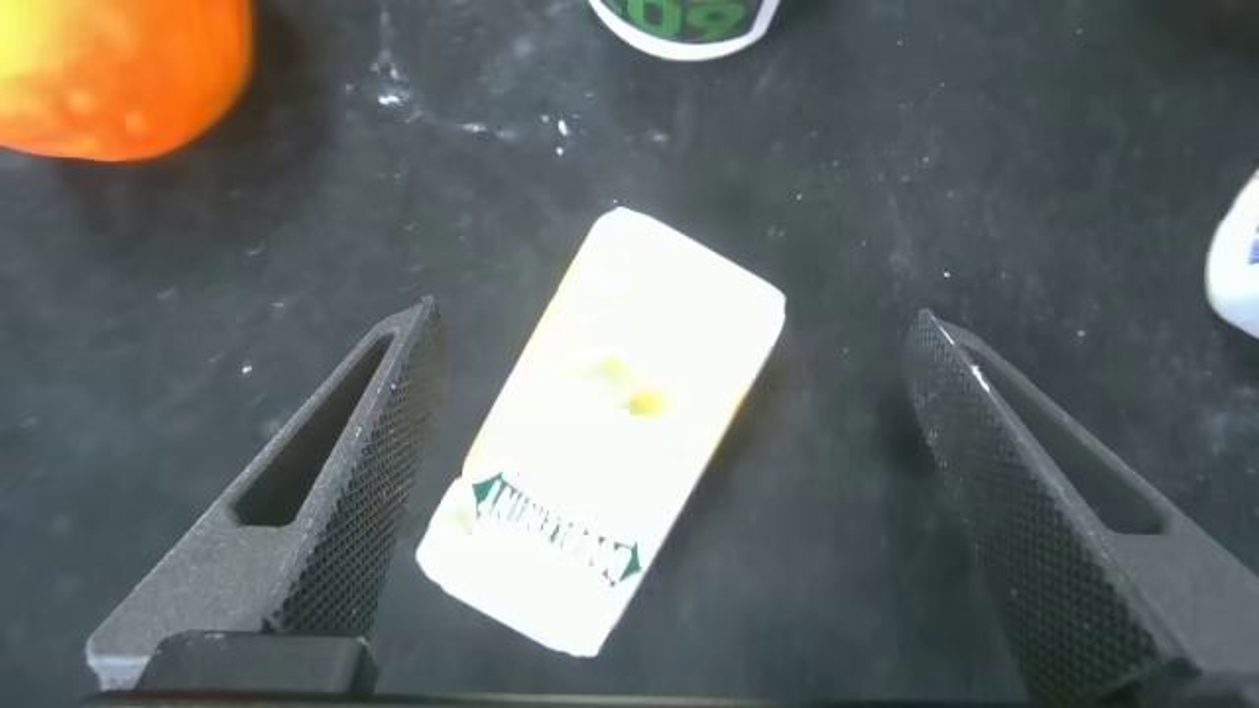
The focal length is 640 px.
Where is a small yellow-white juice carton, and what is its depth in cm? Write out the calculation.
Position in the image: (610, 453)
Endpoints: (496, 620), (704, 248)
Size in pixels = √((704 − 496)² + (620 − 248)²) = 426 px
Real size ≈ 8.0 cm
Depth = focal length × real size / size in pixels = 640 × 8.0 / 426 = 12.0 cm
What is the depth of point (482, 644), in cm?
16.1
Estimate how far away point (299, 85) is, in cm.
15.8
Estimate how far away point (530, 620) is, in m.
0.120
